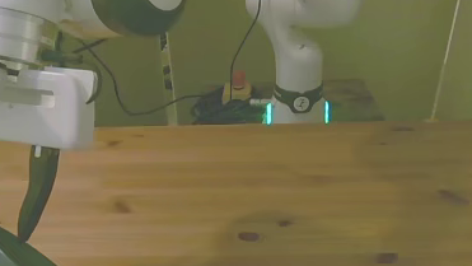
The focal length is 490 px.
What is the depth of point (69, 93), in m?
0.470
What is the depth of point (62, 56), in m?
0.487
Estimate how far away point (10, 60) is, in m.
0.478
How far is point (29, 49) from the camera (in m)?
0.480
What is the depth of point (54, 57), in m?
0.489
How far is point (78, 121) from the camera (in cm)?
47.2
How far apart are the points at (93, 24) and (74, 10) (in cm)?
2.6
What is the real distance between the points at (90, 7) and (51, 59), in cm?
6.7
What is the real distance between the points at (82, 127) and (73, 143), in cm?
1.7
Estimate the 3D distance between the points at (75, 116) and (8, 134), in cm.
7.6
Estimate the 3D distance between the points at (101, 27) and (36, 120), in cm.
12.1
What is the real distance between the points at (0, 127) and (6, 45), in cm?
8.1
